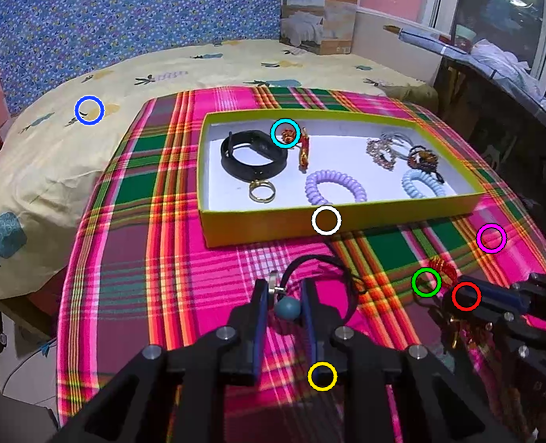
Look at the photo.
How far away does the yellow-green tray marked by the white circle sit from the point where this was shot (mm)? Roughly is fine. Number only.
158
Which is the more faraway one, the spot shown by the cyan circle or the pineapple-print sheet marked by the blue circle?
pineapple-print sheet marked by the blue circle
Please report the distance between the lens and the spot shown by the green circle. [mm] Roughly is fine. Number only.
151
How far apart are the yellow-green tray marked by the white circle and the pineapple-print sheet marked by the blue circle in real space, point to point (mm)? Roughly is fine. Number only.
747
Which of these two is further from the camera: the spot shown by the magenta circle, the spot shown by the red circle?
spot shown by the magenta circle
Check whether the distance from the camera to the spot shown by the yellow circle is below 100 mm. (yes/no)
Yes
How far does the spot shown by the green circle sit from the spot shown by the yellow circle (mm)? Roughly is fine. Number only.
132
